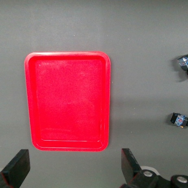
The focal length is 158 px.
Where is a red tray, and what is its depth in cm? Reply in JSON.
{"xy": [68, 101], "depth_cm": 53.6}
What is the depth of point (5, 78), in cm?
53.0
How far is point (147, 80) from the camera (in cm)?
50.7
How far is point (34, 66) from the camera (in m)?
0.51
